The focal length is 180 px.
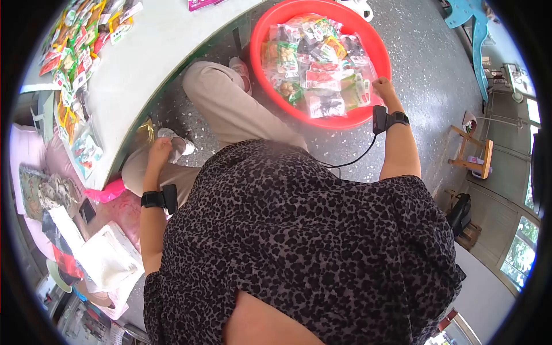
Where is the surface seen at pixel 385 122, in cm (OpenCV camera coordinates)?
(25.6, -11.8, 34.7)

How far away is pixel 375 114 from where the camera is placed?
1.178 feet

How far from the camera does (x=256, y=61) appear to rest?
1.790ft

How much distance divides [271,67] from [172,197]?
0.57m

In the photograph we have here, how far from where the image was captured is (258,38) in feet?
1.73

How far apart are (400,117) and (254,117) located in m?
0.34

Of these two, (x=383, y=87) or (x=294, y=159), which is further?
(x=383, y=87)

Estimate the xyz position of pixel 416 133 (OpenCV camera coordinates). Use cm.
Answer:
(94.9, -27.1, 90.2)

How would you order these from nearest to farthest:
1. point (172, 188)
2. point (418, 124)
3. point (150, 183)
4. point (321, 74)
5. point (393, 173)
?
point (393, 173) → point (150, 183) → point (172, 188) → point (321, 74) → point (418, 124)

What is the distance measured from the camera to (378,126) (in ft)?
1.14

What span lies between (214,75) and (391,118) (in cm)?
42.1

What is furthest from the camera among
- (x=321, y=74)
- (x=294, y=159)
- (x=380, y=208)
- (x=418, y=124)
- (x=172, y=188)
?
(x=418, y=124)

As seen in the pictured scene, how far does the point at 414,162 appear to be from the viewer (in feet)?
0.89

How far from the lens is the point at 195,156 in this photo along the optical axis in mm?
793

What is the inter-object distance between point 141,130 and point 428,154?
6.071 feet

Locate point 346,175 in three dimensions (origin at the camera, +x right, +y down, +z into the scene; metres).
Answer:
(0.379, 0.015, 0.915)

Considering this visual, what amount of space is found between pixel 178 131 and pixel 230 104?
1.804 ft

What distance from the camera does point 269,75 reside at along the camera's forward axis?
23.40 inches

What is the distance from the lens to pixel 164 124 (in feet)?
2.39

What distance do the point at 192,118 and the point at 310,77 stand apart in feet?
1.84

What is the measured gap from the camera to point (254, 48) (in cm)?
52.2

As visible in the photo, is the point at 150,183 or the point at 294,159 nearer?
the point at 294,159
